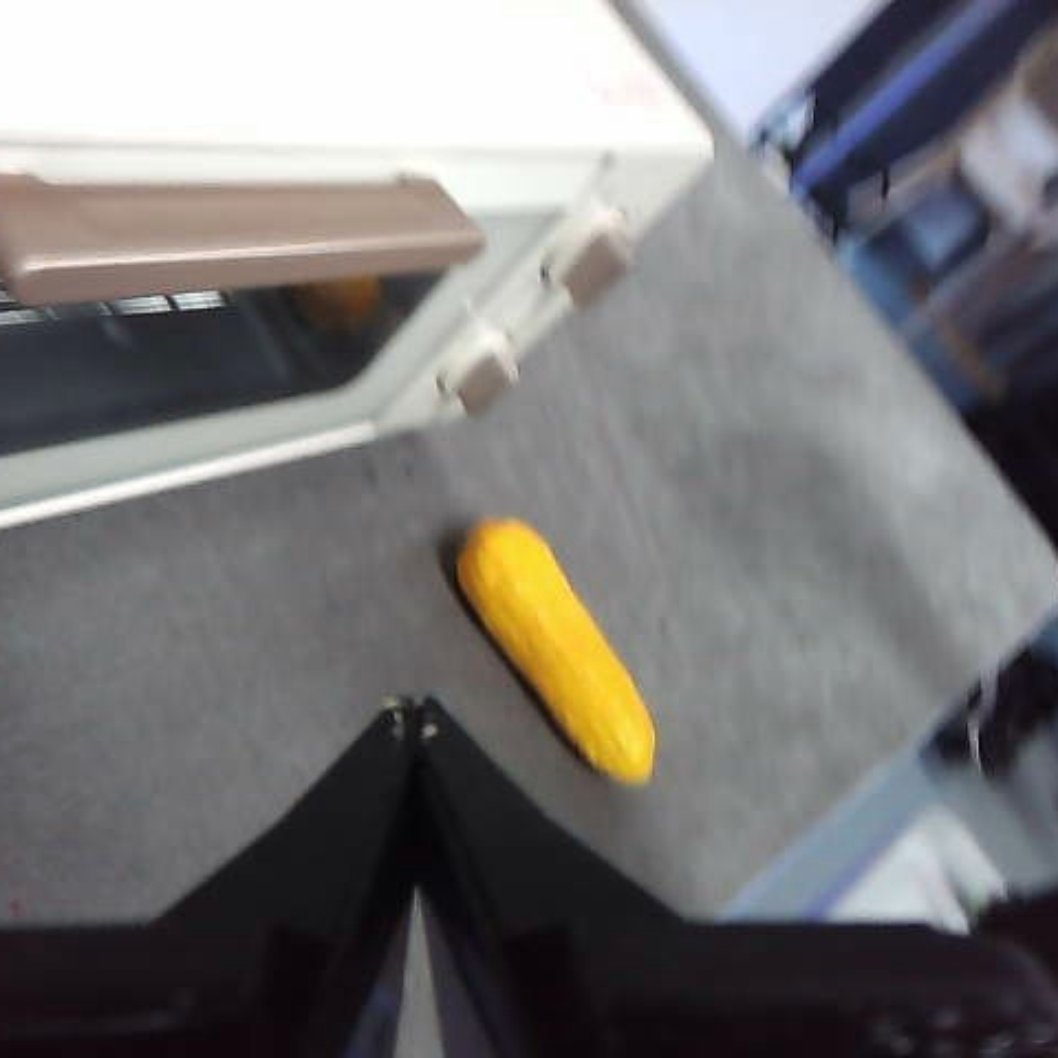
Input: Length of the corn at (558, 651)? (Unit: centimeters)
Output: 14.0 cm
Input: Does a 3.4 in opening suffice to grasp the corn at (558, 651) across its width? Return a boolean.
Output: True
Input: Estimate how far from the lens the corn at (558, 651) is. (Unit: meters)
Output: 0.446 m
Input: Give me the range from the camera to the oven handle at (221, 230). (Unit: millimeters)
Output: 221 mm
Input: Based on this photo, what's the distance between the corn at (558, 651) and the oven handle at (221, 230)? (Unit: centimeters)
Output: 27.7 cm
